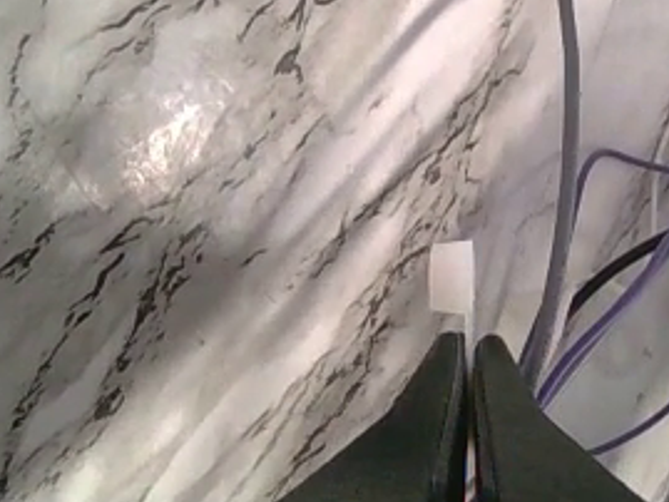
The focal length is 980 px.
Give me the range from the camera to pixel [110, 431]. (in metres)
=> approximately 0.141 m
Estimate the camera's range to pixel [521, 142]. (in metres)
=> approximately 0.200 m
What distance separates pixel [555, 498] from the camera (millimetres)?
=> approximately 82 mm
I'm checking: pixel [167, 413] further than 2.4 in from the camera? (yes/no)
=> yes
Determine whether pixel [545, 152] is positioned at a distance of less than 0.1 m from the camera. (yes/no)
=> no
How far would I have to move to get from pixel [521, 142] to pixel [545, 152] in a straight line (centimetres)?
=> approximately 1.2 cm
